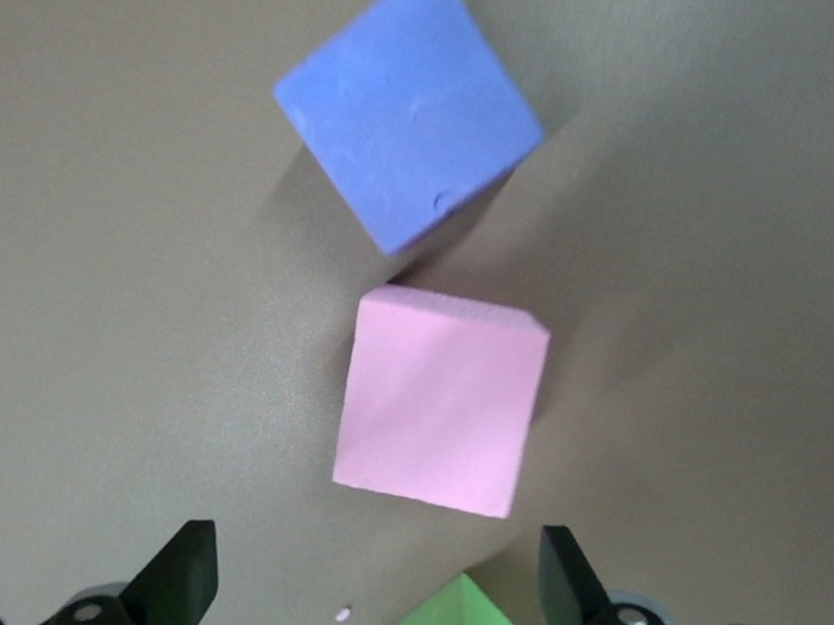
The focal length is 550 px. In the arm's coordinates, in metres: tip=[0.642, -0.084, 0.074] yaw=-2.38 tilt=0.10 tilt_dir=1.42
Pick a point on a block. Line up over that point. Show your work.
Block: pixel (406, 107)
Where the gripper would land: (403, 462)
Gap right in the image ≈ 0.010 m
Gap up in the image ≈ 0.130 m
Image right, in the arm's axes = (cos(yaw), sin(yaw)) = (cos(-2.38), sin(-2.38)) = (-0.724, -0.690)
Image up, in the arm's axes = (-sin(yaw), cos(yaw)) = (0.690, -0.724)
Move = gap right × image right + gap up × image up = 0.010 × (-0.724, -0.690) + 0.130 × (0.690, -0.724) = (0.082, -0.101) m
Target = tip + move = (0.642, -0.084) + (0.082, -0.101) = (0.724, -0.185) m
Distance to move = √(0.082² + (-0.101)²) = 0.130 m
Lined up to begin with (within 0.02 m)? 0.130 ≥ 0.02, so no
